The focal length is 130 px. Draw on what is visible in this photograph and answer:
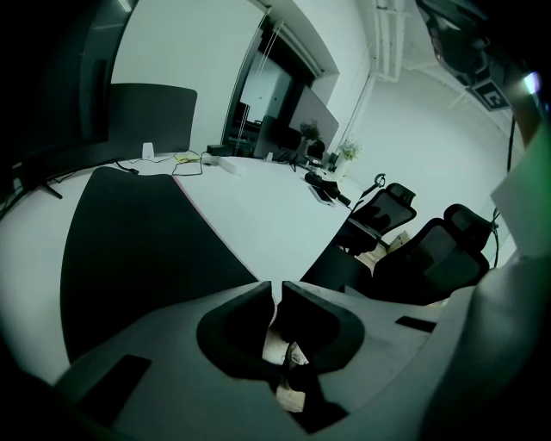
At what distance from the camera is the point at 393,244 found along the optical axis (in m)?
2.401

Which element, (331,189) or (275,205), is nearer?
(275,205)

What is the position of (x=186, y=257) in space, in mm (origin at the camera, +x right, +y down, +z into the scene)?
(-119, 51, 152)

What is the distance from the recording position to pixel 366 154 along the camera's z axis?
1.932 metres

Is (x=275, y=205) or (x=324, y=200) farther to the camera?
(x=324, y=200)

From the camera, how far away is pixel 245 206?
1.005ft

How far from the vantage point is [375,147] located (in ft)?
5.890

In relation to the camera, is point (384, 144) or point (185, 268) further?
point (384, 144)

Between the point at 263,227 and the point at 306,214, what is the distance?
0.558ft

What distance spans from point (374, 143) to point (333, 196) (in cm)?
227.2

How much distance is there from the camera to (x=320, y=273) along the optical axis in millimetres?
614

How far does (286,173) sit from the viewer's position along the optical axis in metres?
0.693

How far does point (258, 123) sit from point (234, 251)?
3.827ft

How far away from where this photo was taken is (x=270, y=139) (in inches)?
27.75

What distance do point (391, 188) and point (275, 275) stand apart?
1.622m

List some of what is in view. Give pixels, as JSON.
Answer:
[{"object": "mat", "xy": [139, 251]}]

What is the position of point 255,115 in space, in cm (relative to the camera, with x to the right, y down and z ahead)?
(-15.7, -84.5, 88.2)

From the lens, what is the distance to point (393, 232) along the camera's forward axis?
2.373 metres
